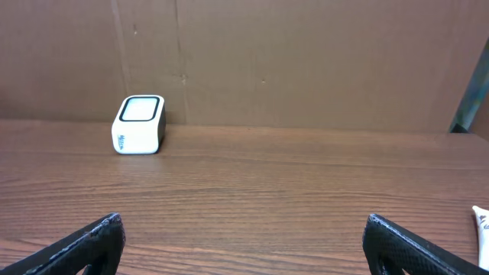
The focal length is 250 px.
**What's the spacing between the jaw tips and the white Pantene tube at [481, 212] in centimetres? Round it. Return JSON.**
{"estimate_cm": 42}

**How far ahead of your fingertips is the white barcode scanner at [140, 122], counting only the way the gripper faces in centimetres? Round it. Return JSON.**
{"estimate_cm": 38}

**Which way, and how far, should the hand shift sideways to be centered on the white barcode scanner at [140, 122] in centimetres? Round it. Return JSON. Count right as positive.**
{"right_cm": -20}

